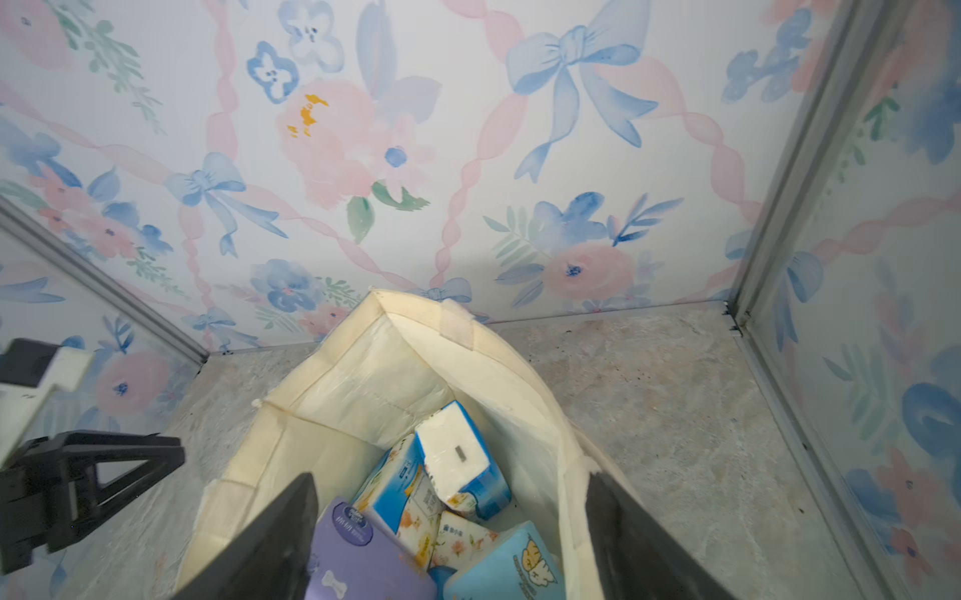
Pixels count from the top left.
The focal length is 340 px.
- sideways and up-down end effector shift to the lavender tissue pack at (362, 567) (cm): left: 8.9, then down: 24.8
- the bag at (408, 355) horizontal side vs hand: left
- the lavender tissue pack at (362, 567) forward distance from tips along the gripper's pointing direction (cm): 10.7
- the bag at (408, 355) observed depth (cm): 40.1
